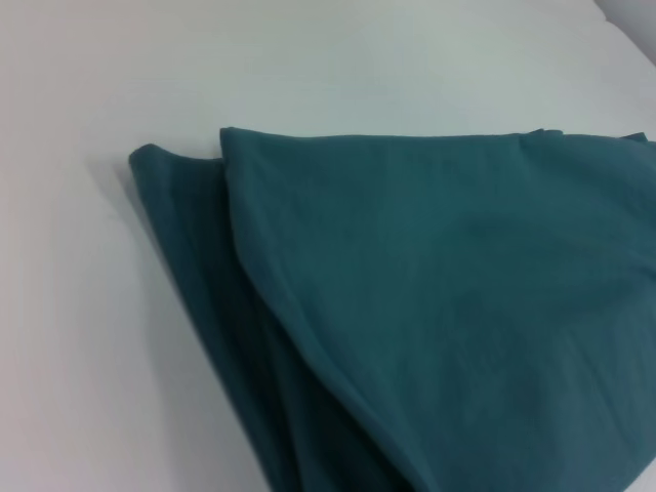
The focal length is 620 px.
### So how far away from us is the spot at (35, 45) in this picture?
The depth is 290 millimetres.

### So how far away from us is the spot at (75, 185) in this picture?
The depth is 257 millimetres.

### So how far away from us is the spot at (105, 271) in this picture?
The depth is 241 millimetres.

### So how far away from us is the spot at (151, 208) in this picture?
The depth is 264 millimetres.

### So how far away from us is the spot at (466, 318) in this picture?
The depth is 311 millimetres.

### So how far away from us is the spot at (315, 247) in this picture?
The depth is 290 millimetres.

